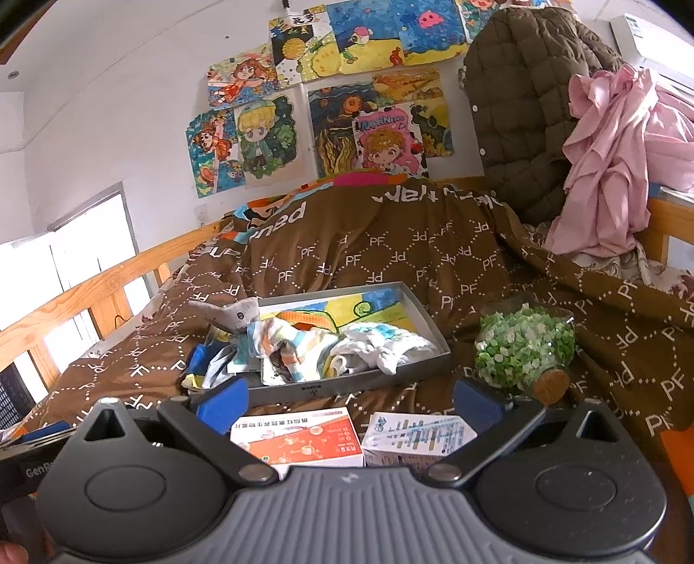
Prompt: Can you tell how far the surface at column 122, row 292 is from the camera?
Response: 60.2cm

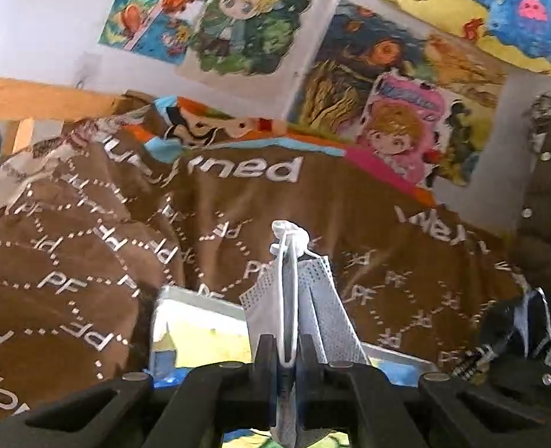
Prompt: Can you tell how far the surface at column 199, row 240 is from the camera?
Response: 52.5cm

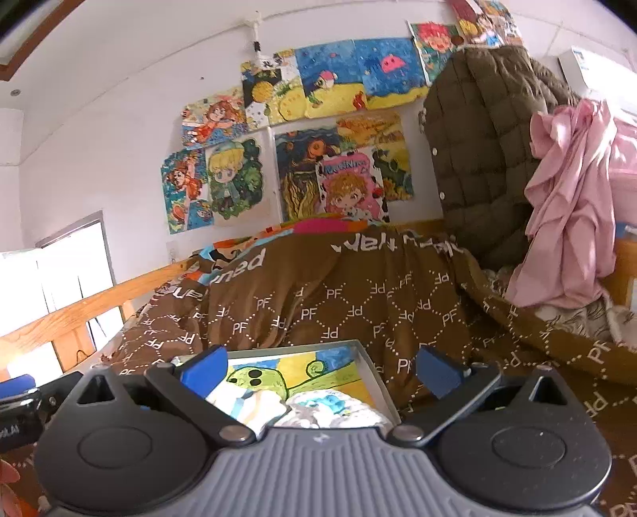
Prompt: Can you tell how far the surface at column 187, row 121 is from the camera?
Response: 108.1cm

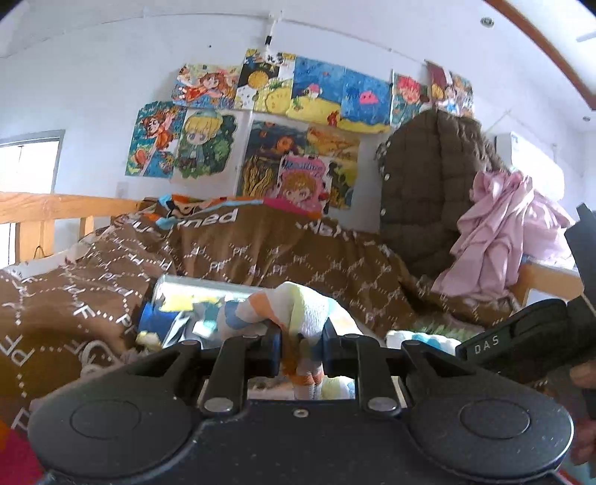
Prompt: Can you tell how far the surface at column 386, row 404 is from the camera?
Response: 5.9cm

